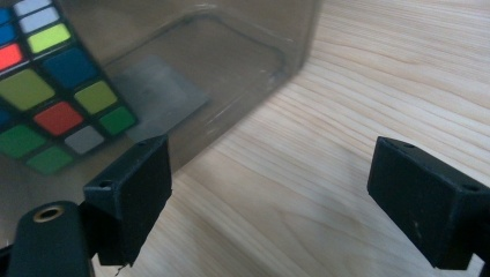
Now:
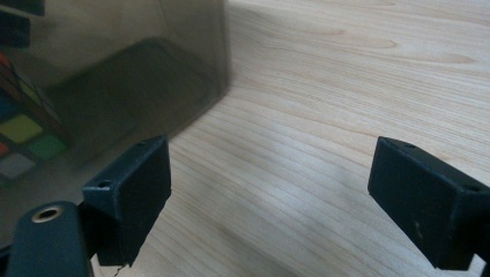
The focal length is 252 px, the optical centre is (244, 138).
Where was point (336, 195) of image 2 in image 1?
[318, 86]
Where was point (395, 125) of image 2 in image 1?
[377, 40]
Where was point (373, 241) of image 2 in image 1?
[344, 114]
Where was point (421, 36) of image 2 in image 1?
out of view
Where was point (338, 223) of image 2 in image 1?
[317, 103]
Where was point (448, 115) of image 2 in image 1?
[426, 34]
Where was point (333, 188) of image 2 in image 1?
[316, 81]
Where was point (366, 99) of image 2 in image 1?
[356, 23]
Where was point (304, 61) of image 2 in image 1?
out of view
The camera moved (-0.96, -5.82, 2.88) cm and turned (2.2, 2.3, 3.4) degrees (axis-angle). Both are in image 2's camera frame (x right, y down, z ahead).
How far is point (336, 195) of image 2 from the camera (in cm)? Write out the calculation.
Same point in image 1: (318, 86)
Lens distortion: small
With the camera's turn undone = (318, 86) rotated by (-2.2, -2.3, -3.4) degrees = (304, 93)
Parallax in y = 93 - 195 = -102 px
Pixels from centre = 93 - 138 = -45 px
Depth = (focal length × move down - pixels from centre × move ahead) / parallax = (252 × (-5.82) - (-45) × 2.88) / (-102) = (-1466.64 - (-129.6)) / (-102) = -1337.04 / (-102) = 13.1 cm
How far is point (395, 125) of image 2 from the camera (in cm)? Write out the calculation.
Same point in image 1: (377, 40)
Lens distortion: small
With the camera's turn undone = (377, 40) rotated by (-2.2, -2.3, -3.4) degrees = (357, 46)
Parallax in y = 46 - 125 = -79 px
Pixels from centre = 46 - 138 = -92 px
Depth = (focal length × move down - pixels from centre × move ahead) / parallax = (252 × (-5.82) - (-92) × 2.88) / (-79) = (-1466.64 - (-264.96)) / (-79) = -1201.68 / (-79) = 15.2 cm
